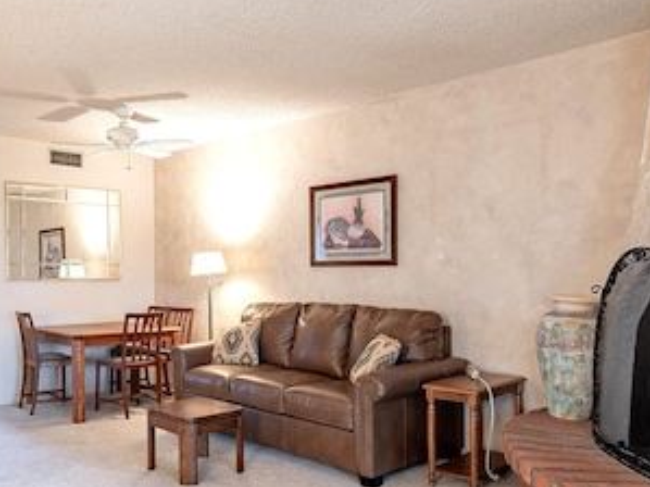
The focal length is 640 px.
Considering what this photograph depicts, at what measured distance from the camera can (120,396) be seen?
5.62 metres

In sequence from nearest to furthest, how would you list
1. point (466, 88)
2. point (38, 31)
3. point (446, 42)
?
1. point (38, 31)
2. point (446, 42)
3. point (466, 88)

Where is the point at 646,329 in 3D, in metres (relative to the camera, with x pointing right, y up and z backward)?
(1.30, -0.37, -3.02)

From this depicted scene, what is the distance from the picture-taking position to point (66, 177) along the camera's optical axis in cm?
593

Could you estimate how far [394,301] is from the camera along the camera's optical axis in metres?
4.86

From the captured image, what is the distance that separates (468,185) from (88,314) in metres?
3.79

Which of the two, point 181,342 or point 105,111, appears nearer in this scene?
point 105,111

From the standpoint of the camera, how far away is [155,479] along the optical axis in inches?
141

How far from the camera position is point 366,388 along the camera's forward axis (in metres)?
3.68

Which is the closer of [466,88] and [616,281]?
[616,281]

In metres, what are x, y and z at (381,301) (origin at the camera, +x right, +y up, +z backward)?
(0.38, -0.43, -4.93)

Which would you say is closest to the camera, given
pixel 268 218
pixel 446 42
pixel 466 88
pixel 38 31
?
pixel 38 31

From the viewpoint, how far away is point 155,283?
6.69 metres

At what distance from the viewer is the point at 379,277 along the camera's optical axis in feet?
16.2

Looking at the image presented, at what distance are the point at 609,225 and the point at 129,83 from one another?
9.72 feet

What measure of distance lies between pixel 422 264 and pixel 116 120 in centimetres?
269

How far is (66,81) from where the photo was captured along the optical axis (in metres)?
3.97

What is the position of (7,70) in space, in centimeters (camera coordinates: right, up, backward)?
(-195, 107, -369)

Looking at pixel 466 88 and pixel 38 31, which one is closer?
pixel 38 31

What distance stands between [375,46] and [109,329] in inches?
128

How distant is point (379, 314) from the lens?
4.69 m

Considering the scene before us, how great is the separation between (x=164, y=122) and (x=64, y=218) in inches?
61.2

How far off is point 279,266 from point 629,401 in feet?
10.1
